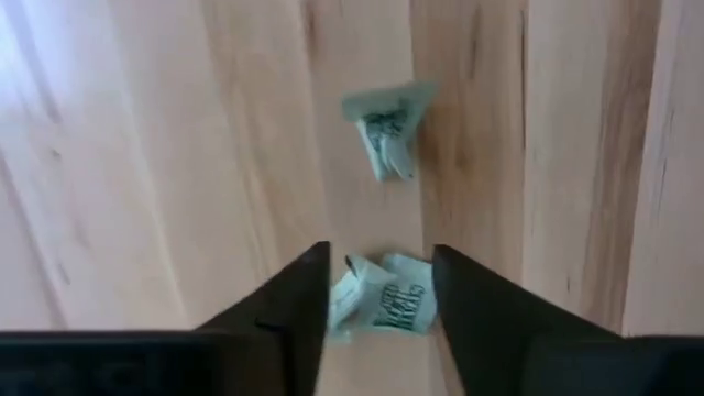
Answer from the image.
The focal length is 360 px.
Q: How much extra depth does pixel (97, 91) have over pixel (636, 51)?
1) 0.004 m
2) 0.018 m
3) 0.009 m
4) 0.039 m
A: 4
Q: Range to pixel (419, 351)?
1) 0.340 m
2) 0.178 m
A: 2
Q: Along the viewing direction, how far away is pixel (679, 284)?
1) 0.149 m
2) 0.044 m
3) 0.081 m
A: 1
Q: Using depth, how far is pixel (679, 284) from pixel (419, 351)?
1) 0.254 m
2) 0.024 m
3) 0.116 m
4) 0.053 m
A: 3
